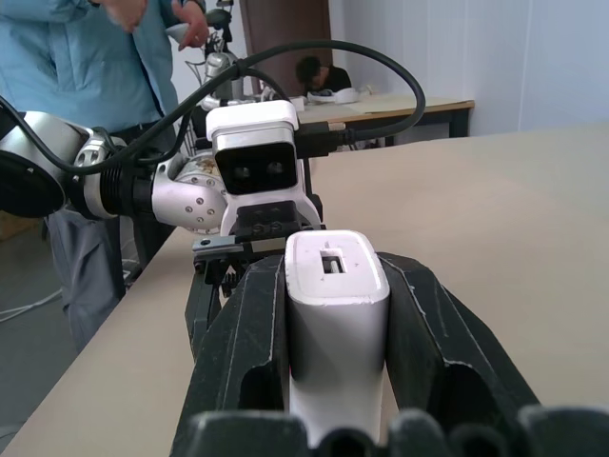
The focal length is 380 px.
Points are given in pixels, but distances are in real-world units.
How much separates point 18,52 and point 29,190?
29.13 inches

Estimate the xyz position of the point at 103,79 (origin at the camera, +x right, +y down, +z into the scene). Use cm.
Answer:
(-46.3, -35.3, 87.8)

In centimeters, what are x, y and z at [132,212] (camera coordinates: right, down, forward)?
(-13.7, -1.3, 30.7)

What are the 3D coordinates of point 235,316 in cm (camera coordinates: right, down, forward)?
(-1.1, 1.6, 6.6)

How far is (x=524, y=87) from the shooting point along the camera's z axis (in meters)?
0.983

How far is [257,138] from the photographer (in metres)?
0.187

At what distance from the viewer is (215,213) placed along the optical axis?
300 millimetres

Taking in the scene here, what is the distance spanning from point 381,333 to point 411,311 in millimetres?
13

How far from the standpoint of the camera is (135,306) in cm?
28.5

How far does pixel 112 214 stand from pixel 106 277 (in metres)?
0.881

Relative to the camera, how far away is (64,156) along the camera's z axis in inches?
11.27

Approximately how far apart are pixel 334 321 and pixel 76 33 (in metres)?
1.008

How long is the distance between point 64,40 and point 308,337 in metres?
1.010

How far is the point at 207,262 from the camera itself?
204 millimetres

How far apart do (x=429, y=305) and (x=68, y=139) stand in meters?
0.316

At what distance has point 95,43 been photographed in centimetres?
84.9

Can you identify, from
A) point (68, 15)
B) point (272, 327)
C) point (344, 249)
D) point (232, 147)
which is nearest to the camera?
point (272, 327)

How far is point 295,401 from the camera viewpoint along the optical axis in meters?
0.088

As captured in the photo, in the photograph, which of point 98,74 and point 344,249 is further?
point 98,74

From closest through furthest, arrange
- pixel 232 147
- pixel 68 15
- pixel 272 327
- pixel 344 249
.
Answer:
pixel 272 327
pixel 344 249
pixel 232 147
pixel 68 15

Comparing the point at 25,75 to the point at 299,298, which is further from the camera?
the point at 25,75

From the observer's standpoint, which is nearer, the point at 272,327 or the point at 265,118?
the point at 272,327

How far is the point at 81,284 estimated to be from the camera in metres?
1.065
